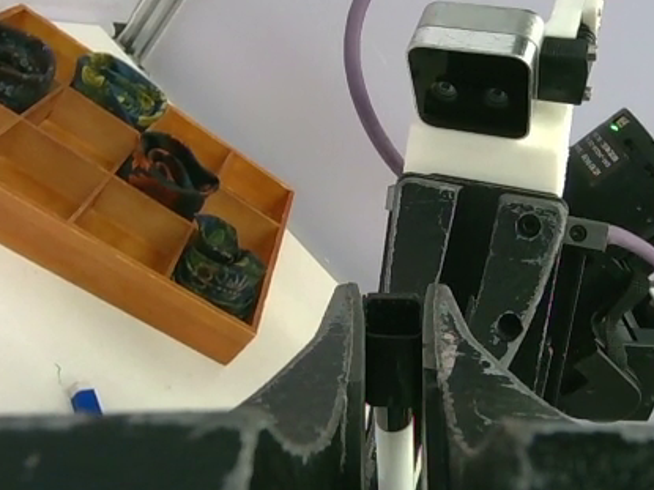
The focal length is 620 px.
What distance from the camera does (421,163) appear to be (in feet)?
0.746

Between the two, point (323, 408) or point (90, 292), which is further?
point (90, 292)

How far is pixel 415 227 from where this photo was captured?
20.5 cm

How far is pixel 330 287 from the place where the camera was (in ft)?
2.483

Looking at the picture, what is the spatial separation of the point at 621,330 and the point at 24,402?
1.246 feet

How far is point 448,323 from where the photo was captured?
0.113 meters

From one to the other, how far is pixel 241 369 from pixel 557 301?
0.408 metres

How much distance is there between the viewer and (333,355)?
10.0cm

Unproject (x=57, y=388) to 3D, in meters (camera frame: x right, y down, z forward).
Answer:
(-0.186, 0.099, 0.459)

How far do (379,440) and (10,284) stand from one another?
1.406 ft

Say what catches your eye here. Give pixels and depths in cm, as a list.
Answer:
- orange tray (44, 262): 51.7 cm

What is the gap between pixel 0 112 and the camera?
1.764 feet

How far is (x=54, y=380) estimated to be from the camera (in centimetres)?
46.2

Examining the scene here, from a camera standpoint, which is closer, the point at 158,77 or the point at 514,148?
the point at 514,148

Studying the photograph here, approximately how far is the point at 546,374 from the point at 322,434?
17.0 cm

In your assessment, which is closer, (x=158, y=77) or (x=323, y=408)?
(x=323, y=408)

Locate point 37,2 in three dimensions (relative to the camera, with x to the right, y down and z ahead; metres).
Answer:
(-0.330, -0.279, 0.735)

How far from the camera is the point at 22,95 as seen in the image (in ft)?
1.791
